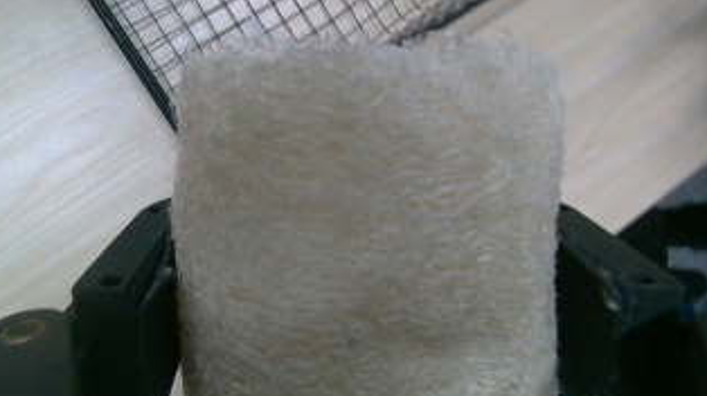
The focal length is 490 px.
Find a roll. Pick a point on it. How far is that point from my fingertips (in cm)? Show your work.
Where the fingertips would meet: pixel (348, 228), depth ≈ 11.4 cm
Roll: pixel (368, 253), depth ≈ 6.3 cm
Ahead = object depth − fingertip depth = 6.3 − 11.4 = -5.1 cm
Right of the fingertips ≈ -0.2 cm
Down from the fingertips ≈ 0.0 cm
Total distance = √(ahead² + right² + down²) = √((-5.1)² + (-0.2)² + 0.0²) = 5.1 cm
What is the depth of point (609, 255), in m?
0.08
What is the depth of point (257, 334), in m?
0.07
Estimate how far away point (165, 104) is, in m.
0.27
